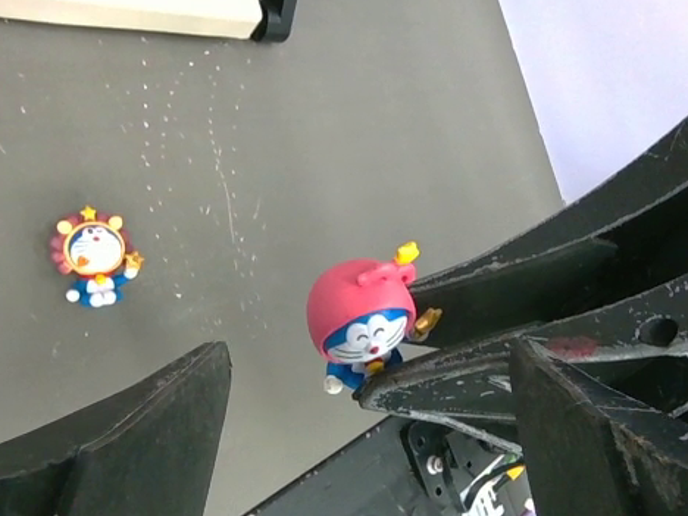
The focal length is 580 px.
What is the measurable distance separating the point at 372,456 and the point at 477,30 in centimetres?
43.5

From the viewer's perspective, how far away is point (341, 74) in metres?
0.455

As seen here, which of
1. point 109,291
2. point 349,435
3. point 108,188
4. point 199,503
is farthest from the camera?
point 349,435

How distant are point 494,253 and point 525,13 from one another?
21.92 inches

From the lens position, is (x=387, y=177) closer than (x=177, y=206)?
No

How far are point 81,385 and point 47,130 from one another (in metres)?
0.136

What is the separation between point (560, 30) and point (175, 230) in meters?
0.499

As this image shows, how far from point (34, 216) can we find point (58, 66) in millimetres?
86

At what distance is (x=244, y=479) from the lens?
1.114ft

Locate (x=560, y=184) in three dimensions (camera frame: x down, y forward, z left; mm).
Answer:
(-86, 666, -254)

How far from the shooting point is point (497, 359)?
153 millimetres

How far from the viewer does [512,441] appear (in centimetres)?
17.7

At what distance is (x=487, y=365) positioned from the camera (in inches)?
6.05

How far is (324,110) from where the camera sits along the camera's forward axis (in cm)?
43.6

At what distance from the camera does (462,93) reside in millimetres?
553

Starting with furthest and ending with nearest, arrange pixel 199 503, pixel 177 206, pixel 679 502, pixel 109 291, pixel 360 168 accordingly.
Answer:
pixel 360 168 → pixel 177 206 → pixel 109 291 → pixel 199 503 → pixel 679 502

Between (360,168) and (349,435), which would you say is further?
(360,168)

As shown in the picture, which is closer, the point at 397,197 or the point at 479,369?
the point at 479,369

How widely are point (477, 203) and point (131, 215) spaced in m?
0.320

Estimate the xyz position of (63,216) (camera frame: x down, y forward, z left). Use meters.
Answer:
(-0.021, 0.306, 0.147)

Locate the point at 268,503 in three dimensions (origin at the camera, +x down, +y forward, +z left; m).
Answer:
(0.150, 0.345, 0.046)

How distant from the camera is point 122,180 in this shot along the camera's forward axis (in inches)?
12.98

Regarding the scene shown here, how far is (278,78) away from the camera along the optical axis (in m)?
0.414
